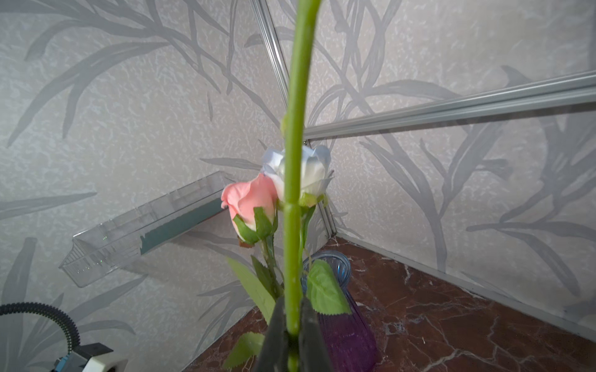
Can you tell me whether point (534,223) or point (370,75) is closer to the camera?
point (534,223)
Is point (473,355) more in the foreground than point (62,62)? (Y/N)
Y
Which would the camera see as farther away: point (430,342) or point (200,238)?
point (200,238)
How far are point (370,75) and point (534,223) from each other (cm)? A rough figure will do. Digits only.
40
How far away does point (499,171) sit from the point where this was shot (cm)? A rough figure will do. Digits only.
38
